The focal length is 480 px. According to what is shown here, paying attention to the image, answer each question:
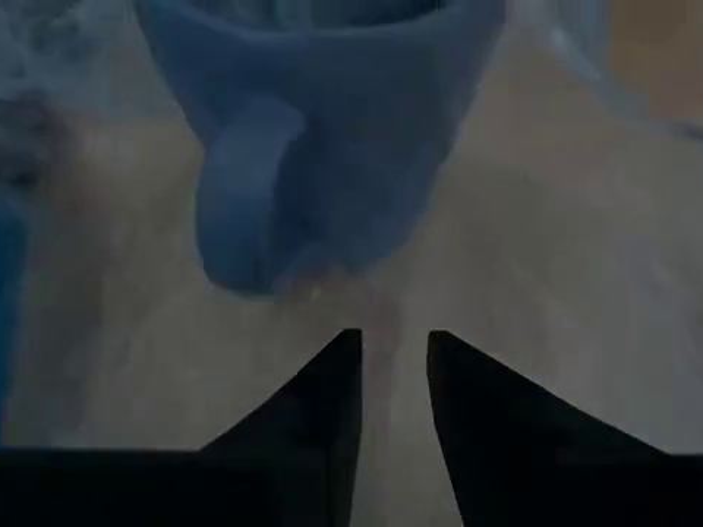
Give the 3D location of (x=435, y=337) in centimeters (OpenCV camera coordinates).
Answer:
(1.8, 1.6, 10.2)

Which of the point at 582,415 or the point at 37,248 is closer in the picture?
the point at 582,415

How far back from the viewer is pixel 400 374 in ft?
0.500

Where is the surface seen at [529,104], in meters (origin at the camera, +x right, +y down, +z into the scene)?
(0.078, -0.070, 0.209)

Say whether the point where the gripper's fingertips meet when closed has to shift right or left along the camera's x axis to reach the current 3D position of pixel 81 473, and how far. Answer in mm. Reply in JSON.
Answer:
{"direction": "left", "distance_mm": 29}

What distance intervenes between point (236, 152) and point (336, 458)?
0.070 meters

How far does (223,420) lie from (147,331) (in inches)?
1.63

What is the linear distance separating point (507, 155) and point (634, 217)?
0.054 meters

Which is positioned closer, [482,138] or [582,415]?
[582,415]

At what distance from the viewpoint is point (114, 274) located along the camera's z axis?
0.169 metres

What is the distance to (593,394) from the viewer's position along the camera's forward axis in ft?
0.491

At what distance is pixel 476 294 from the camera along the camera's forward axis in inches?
6.53

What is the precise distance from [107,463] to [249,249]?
0.078 meters

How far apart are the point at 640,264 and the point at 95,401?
0.631 ft

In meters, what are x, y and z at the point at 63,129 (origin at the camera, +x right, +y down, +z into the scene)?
(-0.123, -0.057, 0.200)

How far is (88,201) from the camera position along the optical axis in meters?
0.184

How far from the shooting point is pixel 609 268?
17.1 cm

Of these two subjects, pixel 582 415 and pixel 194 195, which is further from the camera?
pixel 194 195

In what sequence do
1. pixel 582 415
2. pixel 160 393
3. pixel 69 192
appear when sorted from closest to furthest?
pixel 582 415
pixel 160 393
pixel 69 192

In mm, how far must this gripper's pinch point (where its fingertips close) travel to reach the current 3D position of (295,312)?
60

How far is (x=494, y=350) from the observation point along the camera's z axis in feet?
0.512

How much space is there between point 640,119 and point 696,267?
0.072m

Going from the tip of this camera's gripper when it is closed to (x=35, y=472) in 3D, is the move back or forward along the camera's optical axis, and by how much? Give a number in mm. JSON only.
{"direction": "back", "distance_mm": 76}

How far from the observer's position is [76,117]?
0.667 feet

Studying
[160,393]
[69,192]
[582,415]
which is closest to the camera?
[582,415]

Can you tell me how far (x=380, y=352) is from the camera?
0.511ft

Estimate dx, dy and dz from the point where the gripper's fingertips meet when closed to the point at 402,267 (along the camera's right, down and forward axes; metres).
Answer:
(0.009, -0.019, 0.062)
